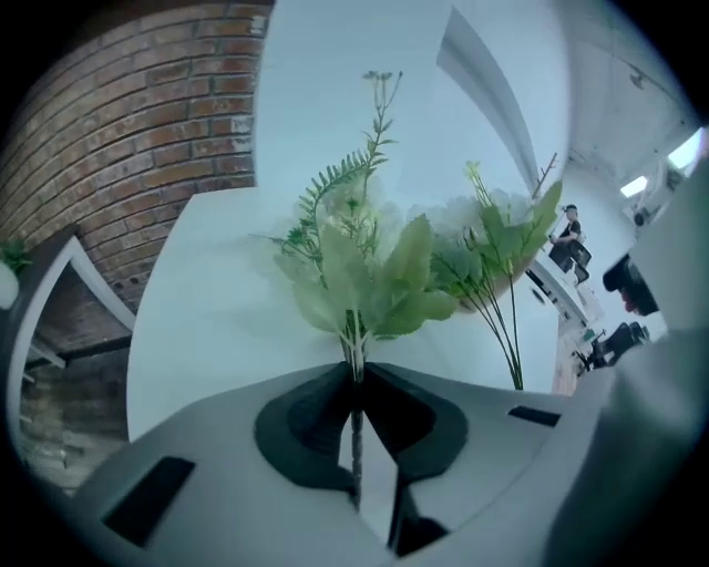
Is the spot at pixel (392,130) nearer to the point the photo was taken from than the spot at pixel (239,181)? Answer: Yep
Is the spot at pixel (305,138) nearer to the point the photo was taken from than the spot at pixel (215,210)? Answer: Nope
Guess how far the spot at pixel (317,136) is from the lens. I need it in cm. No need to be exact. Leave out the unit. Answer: 30
